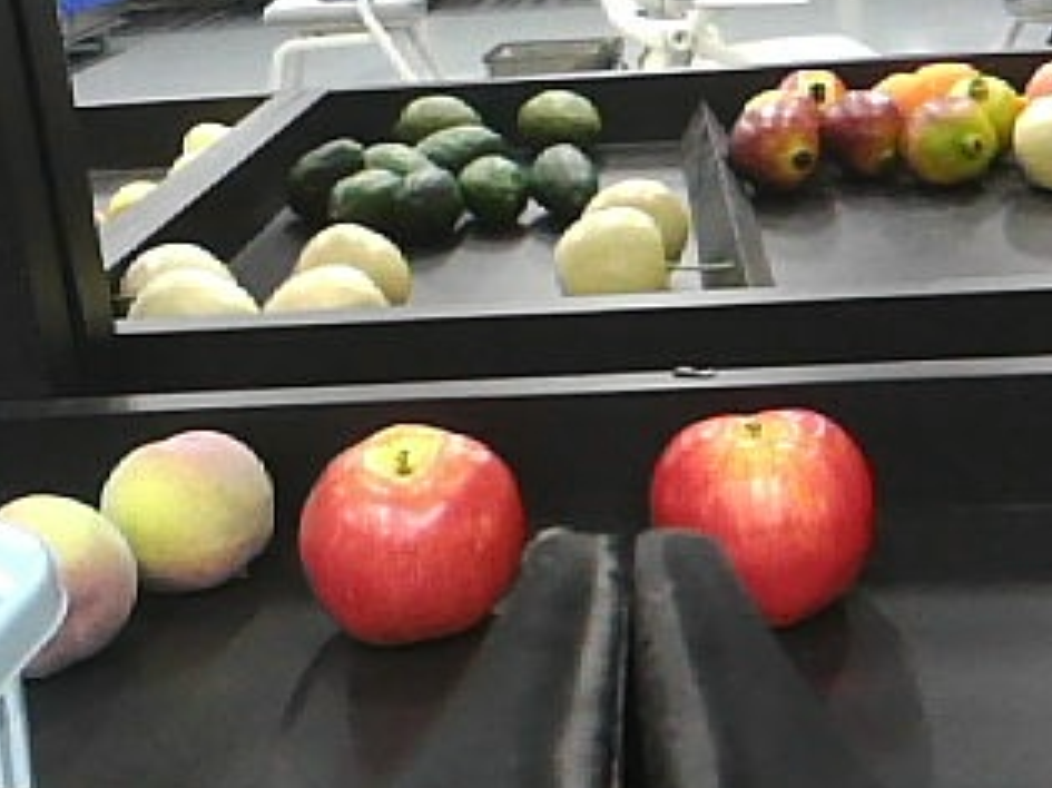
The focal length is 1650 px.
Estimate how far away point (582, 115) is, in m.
1.541
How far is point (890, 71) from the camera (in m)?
1.576
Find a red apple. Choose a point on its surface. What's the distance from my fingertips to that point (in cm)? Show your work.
Where the fingertips would meet: pixel (619, 658), depth ≈ 12.0 cm
Red apple: pixel (773, 479), depth ≈ 69.6 cm
Ahead = object depth − fingertip depth = 69.6 − 12.0 = 57.6 cm
Right of the fingertips ≈ 6.5 cm
Down from the fingertips ≈ 6.8 cm
Total distance = √(ahead² + right² + down²) = √(57.6² + 6.5² + 6.8²) = 58.4 cm
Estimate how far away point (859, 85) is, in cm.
156.0
